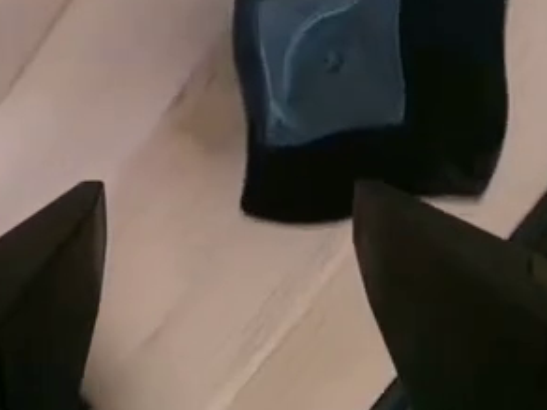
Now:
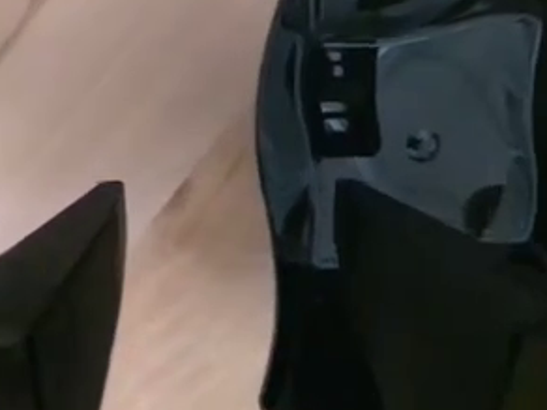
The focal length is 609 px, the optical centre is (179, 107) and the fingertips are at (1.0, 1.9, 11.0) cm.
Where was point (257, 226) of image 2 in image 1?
[235, 115]
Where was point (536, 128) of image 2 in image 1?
[401, 47]
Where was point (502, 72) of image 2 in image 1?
[380, 13]
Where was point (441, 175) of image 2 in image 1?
[345, 80]
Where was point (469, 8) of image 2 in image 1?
out of view
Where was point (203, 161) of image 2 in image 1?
[194, 73]
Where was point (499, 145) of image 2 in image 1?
[379, 59]
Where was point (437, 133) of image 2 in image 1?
[340, 53]
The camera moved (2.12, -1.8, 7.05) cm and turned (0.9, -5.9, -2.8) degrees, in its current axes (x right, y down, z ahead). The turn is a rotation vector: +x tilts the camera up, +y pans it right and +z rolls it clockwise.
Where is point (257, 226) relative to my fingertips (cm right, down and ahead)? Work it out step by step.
Match in image 1: (235, 115)
Lens distortion: small
With the camera's turn undone = (235, 115) rotated by (-0.9, 5.9, 2.8) degrees = (298, 129)
Shift in y = 129 - 226 = -97 px
Pixels from centre = 129 - 107 = 22 px
Depth = (focal length × move down - pixels from centre × move ahead) / shift = (609 × (-1.8) - 22 × 7.05) / (-97) = (-1096.2 - 155.1) / (-97) = -1251.3 / (-97) = 12.9 cm
Right of the camera = (x - centre x) × depth / focal length = (257 - 179) × 12.9 / 609 = 1.7 cm
Down from the camera = (y - centre y) × depth / focal length = (226 - 107) × 12.9 / 609 = 2.5 cm
From the fingertips = (right, down, depth) - fingertips = (1.7, 2.5, 12.9) - (1.0, 1.9, 11.0) = (0.7, 0.6, 1.9) cm
If I closed now, would that point be between the fingertips? no
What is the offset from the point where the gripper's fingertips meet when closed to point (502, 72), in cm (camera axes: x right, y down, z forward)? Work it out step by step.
Match in image 1: (380, 13)
Lens distortion: too large to triangulate
Estimated depth ≈ 9.6 cm
Right of the camera = (x - centre x) × depth / focal length = (502 - 179) × 9.6 / 609 = 5.1 cm
Down from the camera = (y - centre y) × depth / focal length = (72 - 107) × 9.6 / 609 = -0.6 cm
From the fingertips = (right, down, depth) - fingertips = (5.1, -0.6, 9.6) - (1.0, 1.9, 11.0) = (4.1, -2.5, -1.4) cm
If I closed now, would that point be between the fingertips? no
